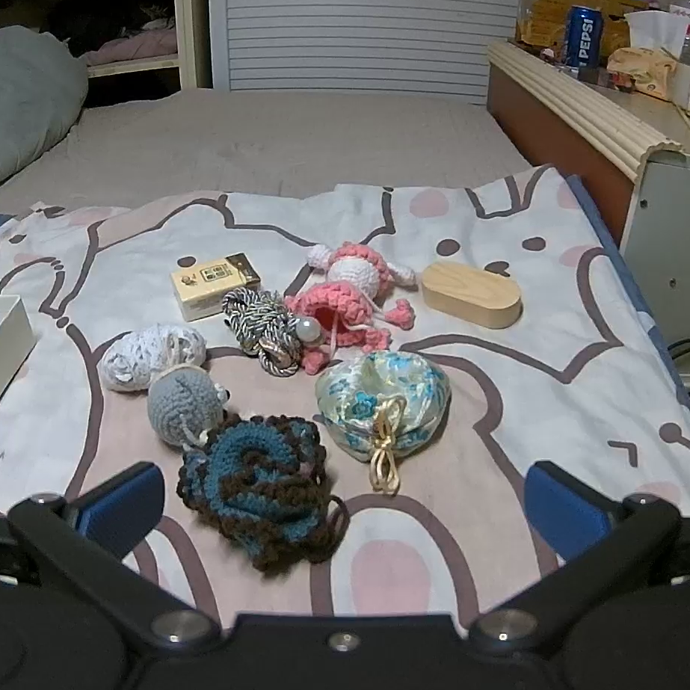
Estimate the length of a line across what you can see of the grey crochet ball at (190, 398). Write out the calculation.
Physical size ≈ 5.0 cm
Edges: (156, 433), (211, 378)
Size in the image = √((211 - 156)² + (433 - 378)²) = 78 px
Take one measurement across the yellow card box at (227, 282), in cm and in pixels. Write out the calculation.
Physical size ≈ 7.4 cm
Edges: (176, 298), (257, 273)
Size in the image = √((257 - 176)² + (298 - 273)²) = 85 px
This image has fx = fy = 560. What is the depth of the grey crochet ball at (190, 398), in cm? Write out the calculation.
Depth = focal length · physical size / size in the image = 560 · 5.0 / 78 = 35.9 cm
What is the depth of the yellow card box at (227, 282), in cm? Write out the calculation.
Depth = focal length · physical size / size in the image = 560 · 7.4 / 85 = 48.8 cm
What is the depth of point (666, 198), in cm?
43.6
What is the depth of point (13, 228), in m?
0.595
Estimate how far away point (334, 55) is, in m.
1.110
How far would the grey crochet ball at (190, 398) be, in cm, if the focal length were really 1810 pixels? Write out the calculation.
Depth = focal length · physical size / size in the image = 1810 · 5.0 / 78 = 116.0 cm
